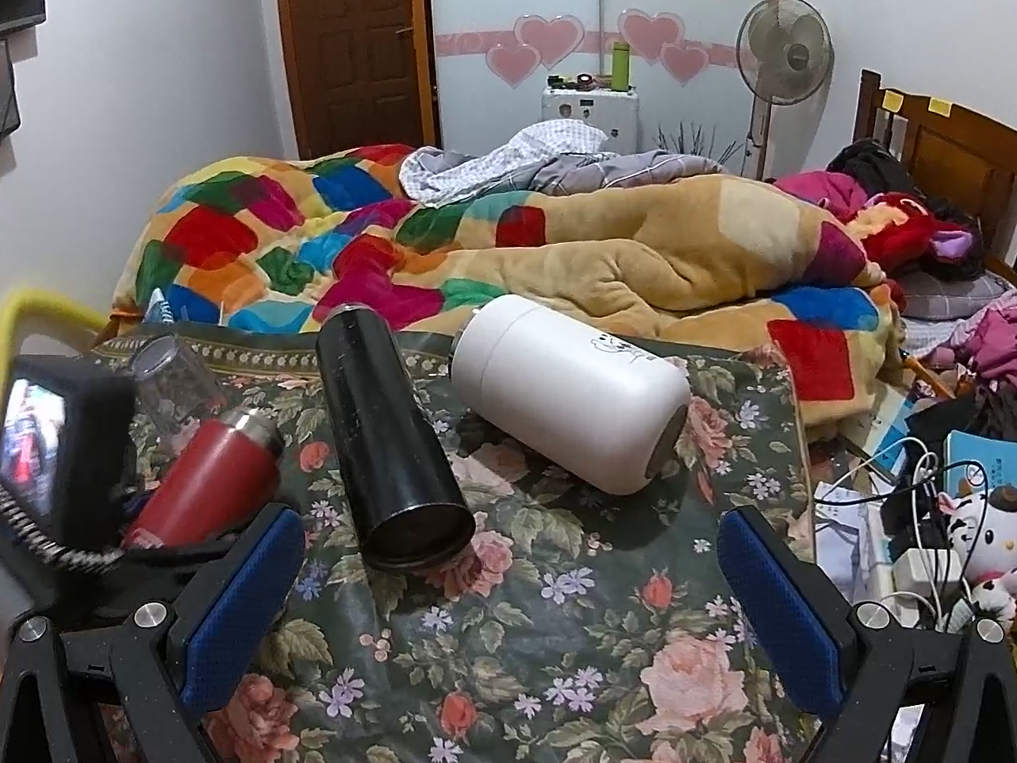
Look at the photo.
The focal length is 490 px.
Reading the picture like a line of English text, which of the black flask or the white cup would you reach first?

the black flask

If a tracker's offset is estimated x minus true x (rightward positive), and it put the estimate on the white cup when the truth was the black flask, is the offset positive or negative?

positive

